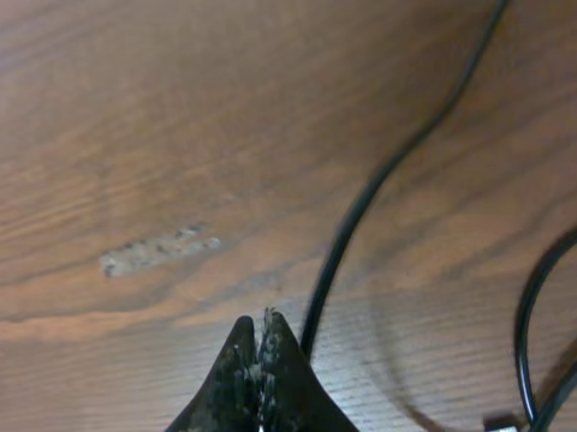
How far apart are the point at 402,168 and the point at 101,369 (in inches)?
8.23

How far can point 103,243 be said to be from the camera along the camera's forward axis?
0.23 m

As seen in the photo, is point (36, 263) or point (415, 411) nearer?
point (415, 411)

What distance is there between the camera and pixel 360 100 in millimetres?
199

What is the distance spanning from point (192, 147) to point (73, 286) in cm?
11.9

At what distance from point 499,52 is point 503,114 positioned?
0.094 feet

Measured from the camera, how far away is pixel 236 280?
21.1cm

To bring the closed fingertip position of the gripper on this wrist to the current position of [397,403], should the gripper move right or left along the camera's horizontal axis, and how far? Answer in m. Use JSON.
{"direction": "right", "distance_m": 0.061}

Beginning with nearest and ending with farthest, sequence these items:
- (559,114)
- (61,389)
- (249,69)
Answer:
(559,114)
(249,69)
(61,389)

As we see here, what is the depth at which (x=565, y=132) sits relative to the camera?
17.9 centimetres

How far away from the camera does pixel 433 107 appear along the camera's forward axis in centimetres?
19.1

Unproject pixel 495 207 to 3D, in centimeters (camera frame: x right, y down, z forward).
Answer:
(9.2, -0.4, 18.4)

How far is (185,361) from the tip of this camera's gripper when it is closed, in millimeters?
140

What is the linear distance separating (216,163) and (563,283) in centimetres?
17.1

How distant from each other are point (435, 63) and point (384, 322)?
0.13 metres

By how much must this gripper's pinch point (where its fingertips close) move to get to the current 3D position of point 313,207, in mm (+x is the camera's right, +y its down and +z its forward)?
(22, -39, 108)

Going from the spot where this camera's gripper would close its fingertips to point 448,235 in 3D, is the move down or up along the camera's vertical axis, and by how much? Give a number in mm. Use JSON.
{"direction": "up", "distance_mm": 25}

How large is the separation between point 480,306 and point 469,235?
0.105 ft

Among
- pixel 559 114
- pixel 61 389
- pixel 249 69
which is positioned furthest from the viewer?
pixel 61 389

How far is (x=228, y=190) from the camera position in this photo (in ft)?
0.70

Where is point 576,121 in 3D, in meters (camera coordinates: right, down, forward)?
(0.122, -0.040, 0.178)

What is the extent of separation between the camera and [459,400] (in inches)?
7.28

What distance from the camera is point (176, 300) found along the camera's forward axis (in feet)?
0.72

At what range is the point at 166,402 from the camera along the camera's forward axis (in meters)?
0.22

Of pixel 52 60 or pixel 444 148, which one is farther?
pixel 52 60

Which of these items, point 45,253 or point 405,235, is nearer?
point 405,235

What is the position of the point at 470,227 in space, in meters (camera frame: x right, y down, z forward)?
(0.082, 0.005, 0.186)
